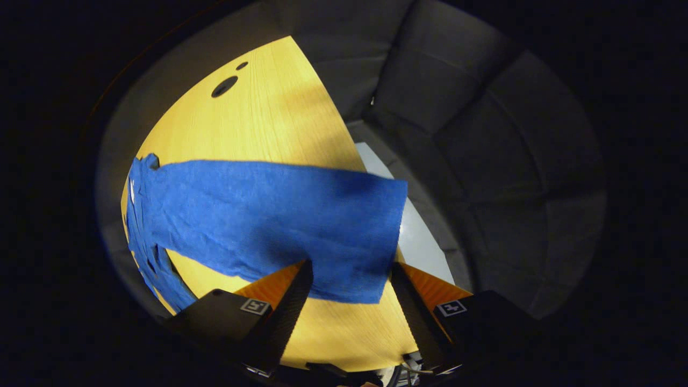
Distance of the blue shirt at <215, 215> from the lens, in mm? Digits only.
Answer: 151
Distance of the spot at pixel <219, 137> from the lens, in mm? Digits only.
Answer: 155
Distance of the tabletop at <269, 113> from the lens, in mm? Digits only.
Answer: 152
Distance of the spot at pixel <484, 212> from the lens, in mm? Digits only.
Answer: 466
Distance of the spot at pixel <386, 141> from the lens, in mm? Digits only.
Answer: 749
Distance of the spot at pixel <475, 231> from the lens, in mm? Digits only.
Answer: 541
